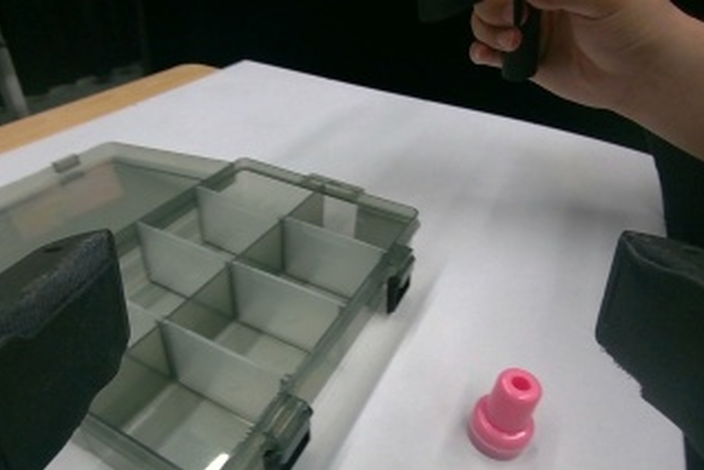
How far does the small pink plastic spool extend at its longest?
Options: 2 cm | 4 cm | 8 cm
4 cm
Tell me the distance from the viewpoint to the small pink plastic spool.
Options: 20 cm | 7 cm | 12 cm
20 cm
